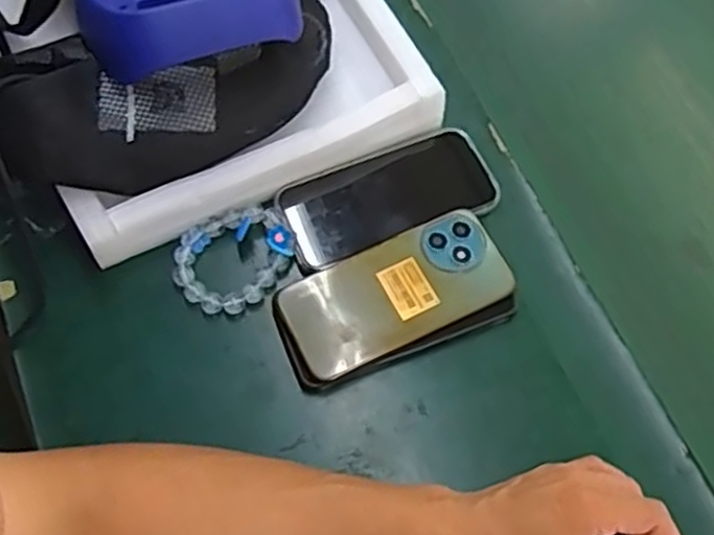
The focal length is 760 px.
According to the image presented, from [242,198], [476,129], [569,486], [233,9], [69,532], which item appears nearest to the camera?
[69,532]

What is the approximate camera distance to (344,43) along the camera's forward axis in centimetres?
60.2

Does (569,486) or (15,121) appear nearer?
(569,486)

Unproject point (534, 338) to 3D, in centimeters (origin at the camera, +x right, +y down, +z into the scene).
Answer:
(13.0, 5.2, 55.6)

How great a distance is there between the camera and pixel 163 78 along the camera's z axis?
1.739 feet

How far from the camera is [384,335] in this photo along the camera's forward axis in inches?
20.46

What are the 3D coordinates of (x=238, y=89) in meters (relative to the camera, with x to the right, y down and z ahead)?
(-0.089, -0.134, 0.570)

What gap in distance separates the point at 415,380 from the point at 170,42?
0.922ft

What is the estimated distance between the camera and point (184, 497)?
0.418 m

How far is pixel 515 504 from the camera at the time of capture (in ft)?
1.453

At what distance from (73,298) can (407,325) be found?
239mm

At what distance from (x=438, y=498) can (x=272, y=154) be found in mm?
262

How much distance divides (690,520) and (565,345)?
140mm

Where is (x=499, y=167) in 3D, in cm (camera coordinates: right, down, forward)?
(11.3, -7.9, 60.3)

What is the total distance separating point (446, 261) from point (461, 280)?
0.69 inches

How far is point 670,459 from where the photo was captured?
51.5cm

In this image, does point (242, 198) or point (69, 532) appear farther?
point (242, 198)

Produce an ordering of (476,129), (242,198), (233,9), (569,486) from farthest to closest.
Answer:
(476,129), (242,198), (233,9), (569,486)

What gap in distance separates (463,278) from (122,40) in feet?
0.917

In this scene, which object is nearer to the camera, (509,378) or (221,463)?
(221,463)

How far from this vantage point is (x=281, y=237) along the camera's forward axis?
550 millimetres

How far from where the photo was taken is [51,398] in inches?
20.21

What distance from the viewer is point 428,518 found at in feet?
1.452
